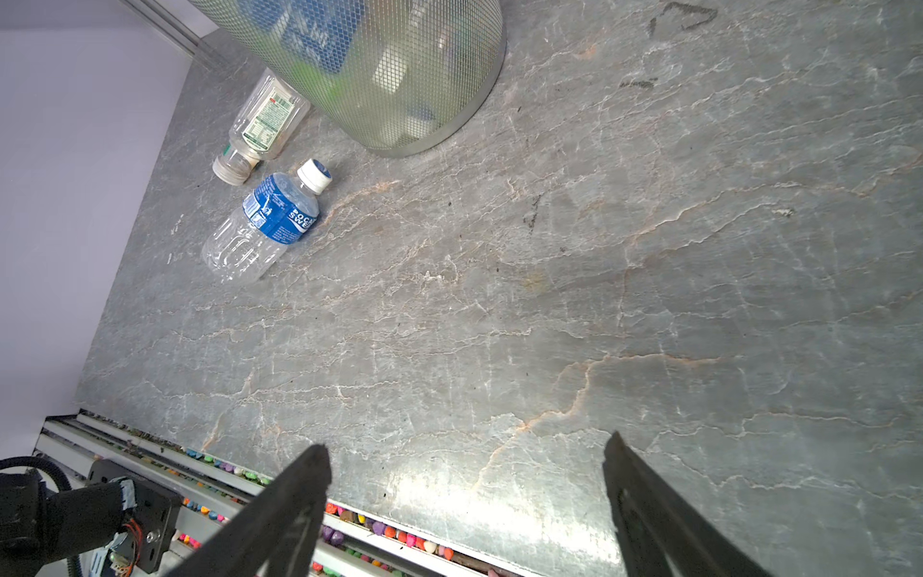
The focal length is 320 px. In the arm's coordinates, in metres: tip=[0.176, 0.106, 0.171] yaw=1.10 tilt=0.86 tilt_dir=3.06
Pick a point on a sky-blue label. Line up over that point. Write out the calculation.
Sky-blue label: pixel (270, 211)
Where the gripper would land: (553, 418)
Gap right in the image: about -0.269 m
Gap up in the image: about 0.191 m
Image right, in the arm's axes = (cos(yaw), sin(yaw)) = (cos(1.10), sin(1.10)) = (0.454, 0.891)
Image up, in the arm's axes = (-sin(yaw), cos(yaw)) = (-0.891, 0.454)
Move = gap right * image right + gap up * image up = -0.269 * (0.454, 0.891) + 0.191 * (-0.891, 0.454) = (-0.292, -0.153) m
New position = tip + move = (0.176, 0.106) + (-0.292, -0.153) = (-0.116, -0.047) m
Length of the move = sqrt((-0.292)^2 + (-0.153)^2) = 0.330 m
Already lined up (within 0.02 m)? 0.330 >= 0.02, so no
